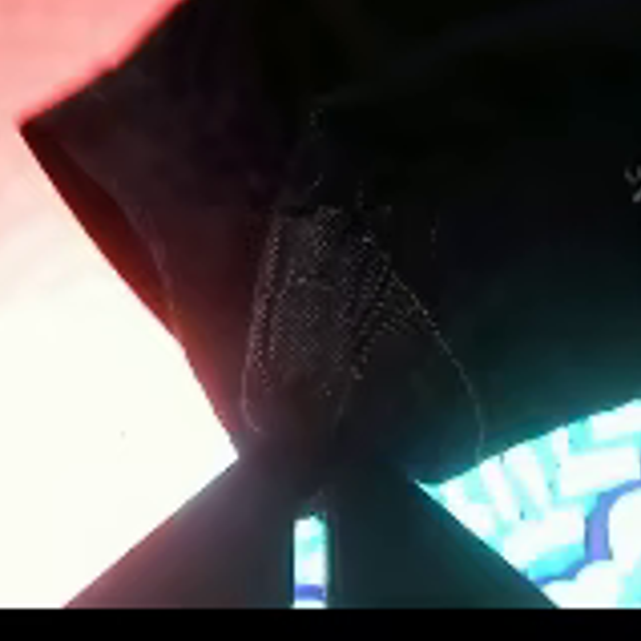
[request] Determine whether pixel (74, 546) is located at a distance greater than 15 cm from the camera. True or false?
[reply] True.
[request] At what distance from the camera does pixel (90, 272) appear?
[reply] 33.6 cm.
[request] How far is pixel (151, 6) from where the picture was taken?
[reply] 35.8 cm.
